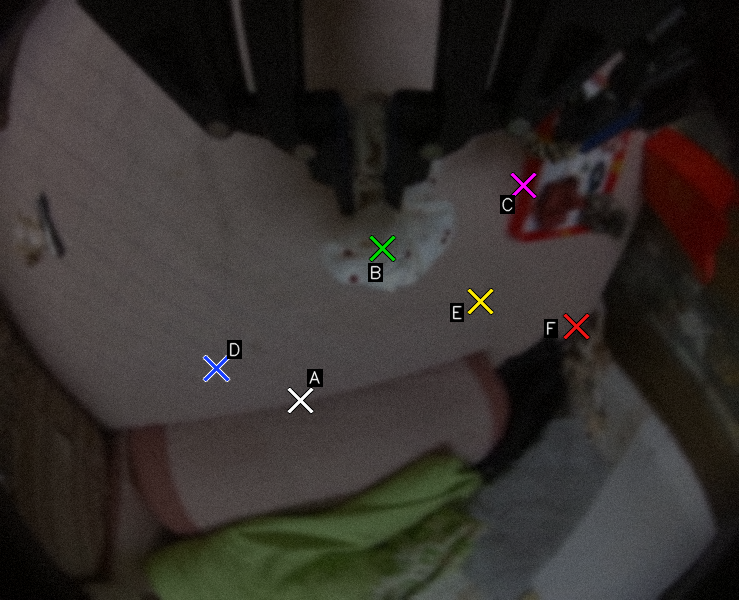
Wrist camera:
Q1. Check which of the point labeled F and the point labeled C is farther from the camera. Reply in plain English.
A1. Probably the point labeled F.

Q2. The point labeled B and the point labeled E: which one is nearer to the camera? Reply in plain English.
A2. The closer one is the point labeled B.

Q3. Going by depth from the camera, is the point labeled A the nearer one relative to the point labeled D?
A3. No

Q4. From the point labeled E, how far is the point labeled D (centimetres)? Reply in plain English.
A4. Approximately 41.3 cm.

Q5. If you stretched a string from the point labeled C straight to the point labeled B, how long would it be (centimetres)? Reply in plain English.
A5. Approximately 29.6 cm.

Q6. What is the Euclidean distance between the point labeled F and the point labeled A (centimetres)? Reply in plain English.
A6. 88.7 cm

